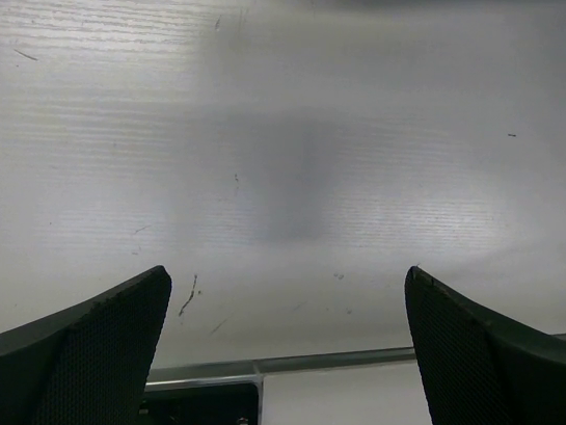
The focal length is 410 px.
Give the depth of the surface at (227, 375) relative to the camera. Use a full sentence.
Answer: The surface at (227, 375) is at a depth of 36.0cm.
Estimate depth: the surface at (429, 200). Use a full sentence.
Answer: Along the camera's viewing axis, the surface at (429, 200) is 32.9cm out.
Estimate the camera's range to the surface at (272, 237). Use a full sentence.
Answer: The distance from the camera to the surface at (272, 237) comes out to 32.0cm.
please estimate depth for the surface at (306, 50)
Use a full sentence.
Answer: Seen from the camera, the surface at (306, 50) lies at a depth of 27.2cm.
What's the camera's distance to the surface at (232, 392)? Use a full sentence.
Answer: The estimated depth of the surface at (232, 392) from the camera is 36.9cm.
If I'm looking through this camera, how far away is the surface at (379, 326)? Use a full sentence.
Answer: The range from the camera to the surface at (379, 326) is 37.0cm.
